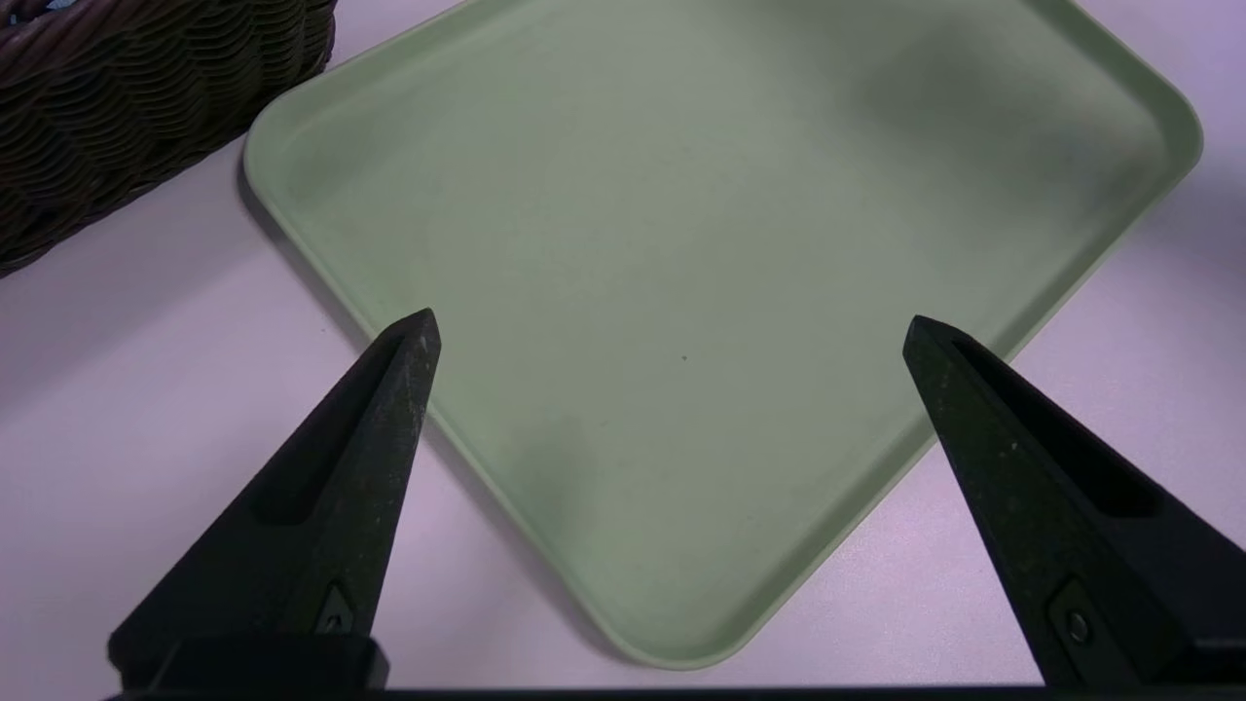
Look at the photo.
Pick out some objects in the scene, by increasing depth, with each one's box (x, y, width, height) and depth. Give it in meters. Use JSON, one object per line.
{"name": "dark brown wicker basket", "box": [0, 0, 336, 277], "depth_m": 0.186}
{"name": "green tray", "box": [245, 0, 955, 668], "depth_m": 0.262}

